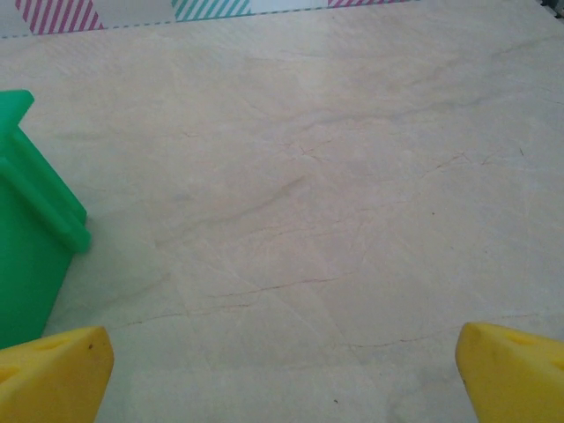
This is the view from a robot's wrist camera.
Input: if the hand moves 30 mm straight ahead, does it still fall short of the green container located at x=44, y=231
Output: Yes.
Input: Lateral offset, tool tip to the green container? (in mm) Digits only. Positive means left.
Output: 114
